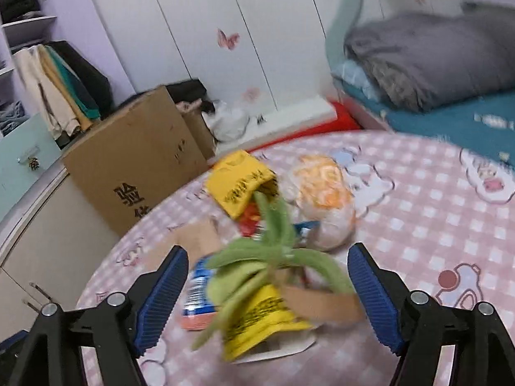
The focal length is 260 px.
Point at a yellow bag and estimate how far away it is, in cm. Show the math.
Position in the image: (233, 180)
Opposite edges: (218, 203), (263, 163)
Size in pixels = √((263 - 218)² + (203 - 163)²) = 60 px
Actual size ≈ 6.6 cm
Distance from the camera = focal length × actual size / size in pixels = 260 × 6.6 / 60 = 28.6 cm
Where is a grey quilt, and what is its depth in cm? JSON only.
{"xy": [428, 61], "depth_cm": 71.9}
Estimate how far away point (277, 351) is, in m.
0.147
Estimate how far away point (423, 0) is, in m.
1.064
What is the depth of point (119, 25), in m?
1.086
